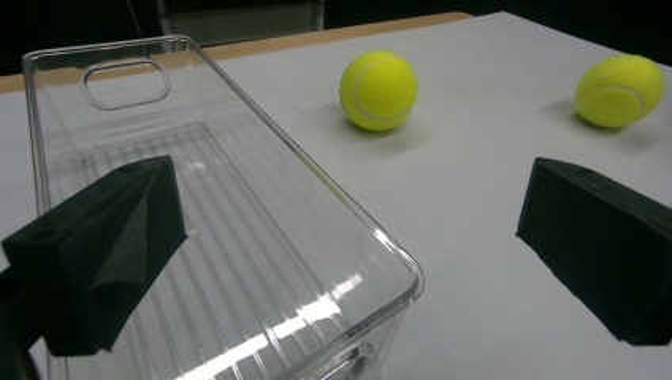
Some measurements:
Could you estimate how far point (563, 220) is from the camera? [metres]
0.077 metres.
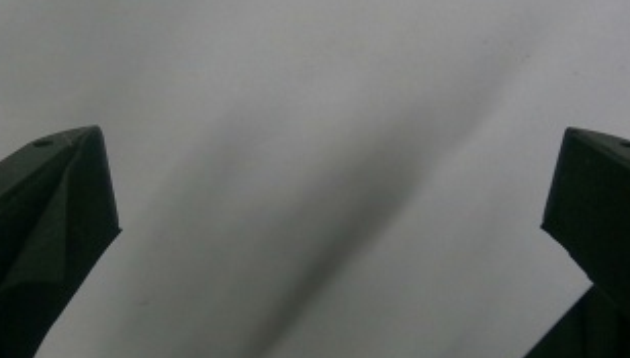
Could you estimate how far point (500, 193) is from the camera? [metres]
0.137 metres.
